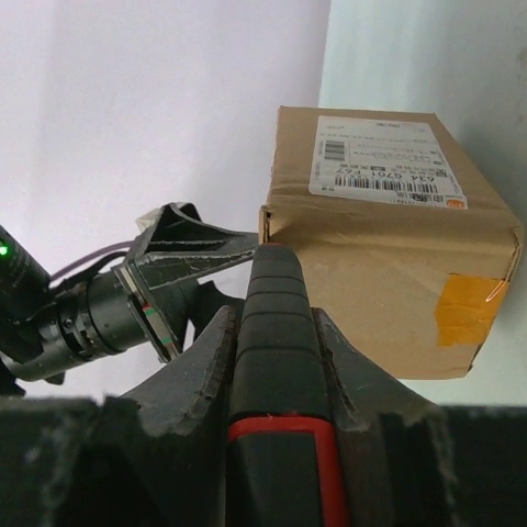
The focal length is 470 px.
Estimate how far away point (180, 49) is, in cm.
80.2
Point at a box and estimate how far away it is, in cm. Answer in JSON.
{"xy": [400, 227], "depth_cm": 21.2}
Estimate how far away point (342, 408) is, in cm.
7.9
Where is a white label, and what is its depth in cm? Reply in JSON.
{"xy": [380, 164], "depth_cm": 25.9}
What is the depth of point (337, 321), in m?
0.240
